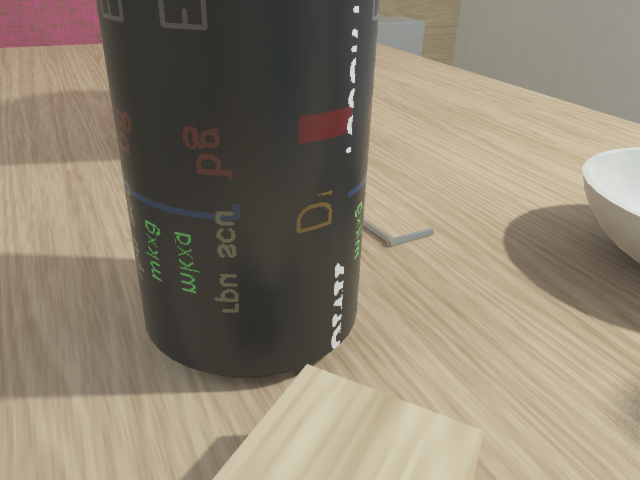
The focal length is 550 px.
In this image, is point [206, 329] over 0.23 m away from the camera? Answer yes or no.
No.
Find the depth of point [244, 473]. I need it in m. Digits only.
0.120
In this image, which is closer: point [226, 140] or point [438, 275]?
point [226, 140]
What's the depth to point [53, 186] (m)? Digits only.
0.316
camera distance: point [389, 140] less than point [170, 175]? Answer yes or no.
No.
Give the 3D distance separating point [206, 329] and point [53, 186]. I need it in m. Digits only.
0.198
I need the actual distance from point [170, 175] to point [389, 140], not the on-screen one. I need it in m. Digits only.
0.282
